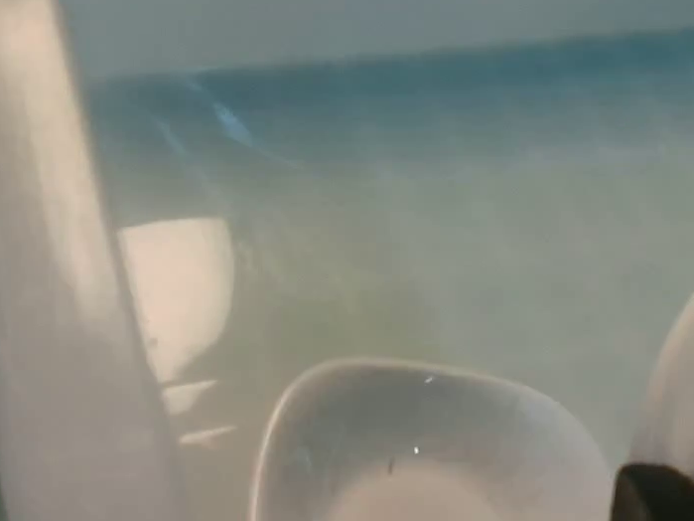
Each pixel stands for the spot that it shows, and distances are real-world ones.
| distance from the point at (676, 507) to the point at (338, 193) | 30.2 cm |
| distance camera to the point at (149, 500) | 16.6 cm |
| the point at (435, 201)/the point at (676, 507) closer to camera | the point at (676, 507) |
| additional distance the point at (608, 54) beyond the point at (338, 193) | 8.5 cm |
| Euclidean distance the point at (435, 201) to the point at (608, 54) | 15.0 cm |
